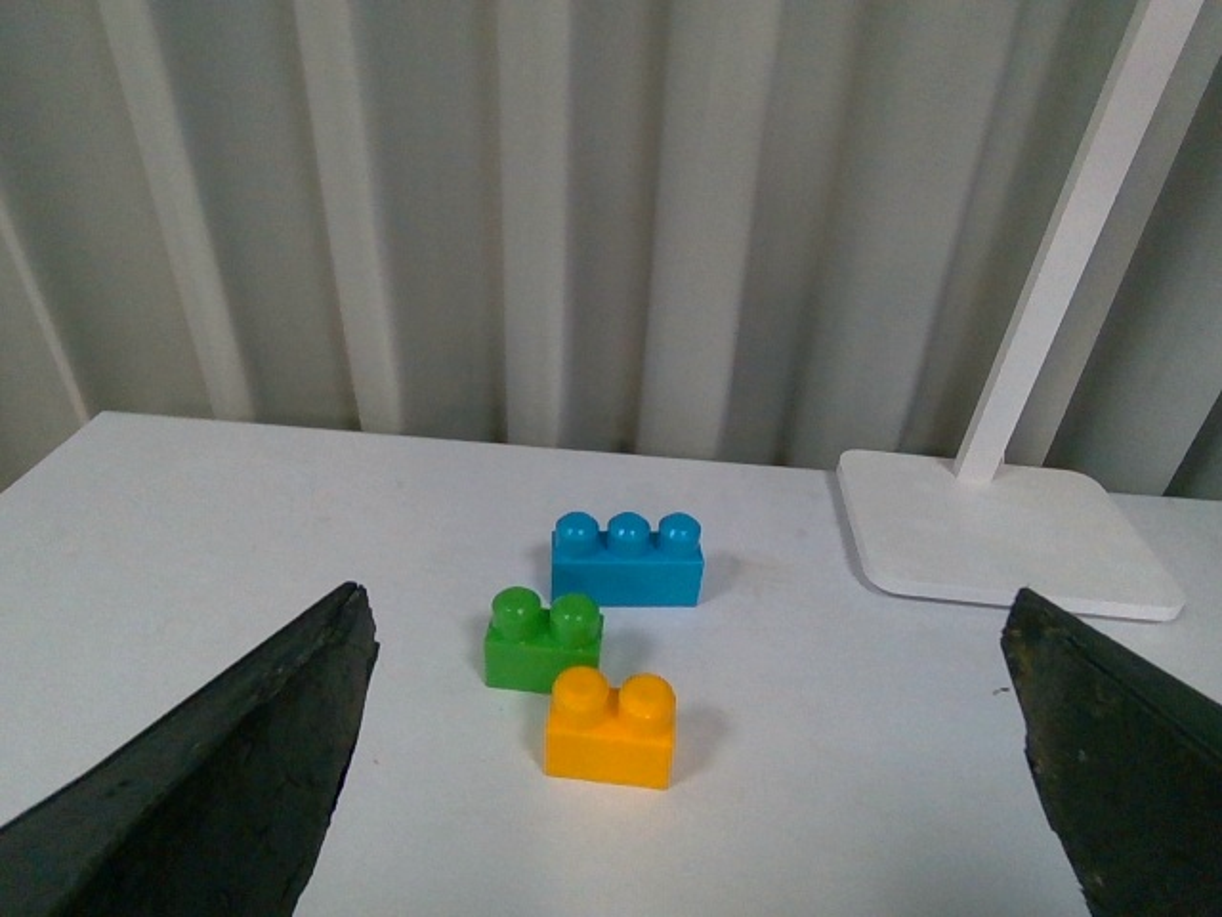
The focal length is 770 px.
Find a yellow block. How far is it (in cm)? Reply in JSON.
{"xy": [608, 736], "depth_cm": 36.8}
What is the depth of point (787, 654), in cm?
47.3
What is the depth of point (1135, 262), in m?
0.618
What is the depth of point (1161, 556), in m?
0.591
